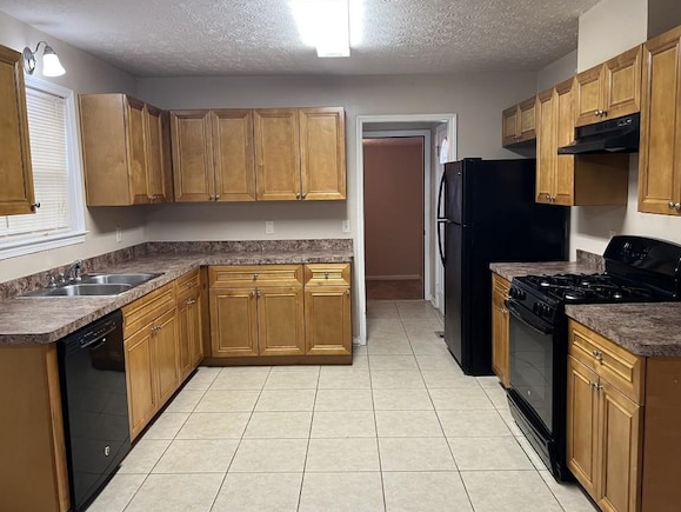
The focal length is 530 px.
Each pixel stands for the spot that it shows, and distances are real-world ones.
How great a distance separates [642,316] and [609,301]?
26cm

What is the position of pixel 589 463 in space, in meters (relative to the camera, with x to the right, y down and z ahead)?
(1.12, 0.93, 2.36)

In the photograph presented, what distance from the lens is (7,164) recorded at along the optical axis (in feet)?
8.06

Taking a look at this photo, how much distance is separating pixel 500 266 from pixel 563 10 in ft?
5.50

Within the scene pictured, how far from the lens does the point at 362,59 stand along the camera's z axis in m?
4.15

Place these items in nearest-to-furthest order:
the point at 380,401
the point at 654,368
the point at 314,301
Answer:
1. the point at 654,368
2. the point at 380,401
3. the point at 314,301

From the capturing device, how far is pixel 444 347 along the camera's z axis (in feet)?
16.0

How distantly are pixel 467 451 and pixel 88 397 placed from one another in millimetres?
2004

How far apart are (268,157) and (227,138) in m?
0.39

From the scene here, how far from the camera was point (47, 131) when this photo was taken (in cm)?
345

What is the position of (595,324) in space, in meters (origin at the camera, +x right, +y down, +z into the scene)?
(1.08, 0.29, 2.22)

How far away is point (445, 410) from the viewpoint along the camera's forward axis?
353 cm

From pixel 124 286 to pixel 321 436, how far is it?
155 cm

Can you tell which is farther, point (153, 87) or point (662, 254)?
point (153, 87)

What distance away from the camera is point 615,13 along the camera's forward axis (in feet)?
9.25

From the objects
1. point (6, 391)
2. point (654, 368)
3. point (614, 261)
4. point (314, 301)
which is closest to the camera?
point (654, 368)

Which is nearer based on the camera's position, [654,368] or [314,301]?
[654,368]

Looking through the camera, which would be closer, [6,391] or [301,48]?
[6,391]

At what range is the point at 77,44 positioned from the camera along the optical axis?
12.0ft

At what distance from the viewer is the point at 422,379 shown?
4087 mm

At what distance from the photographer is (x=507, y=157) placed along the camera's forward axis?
489cm

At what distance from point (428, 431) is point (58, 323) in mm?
2135

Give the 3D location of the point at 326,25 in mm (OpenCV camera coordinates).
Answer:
(-83, -1365, 3111)
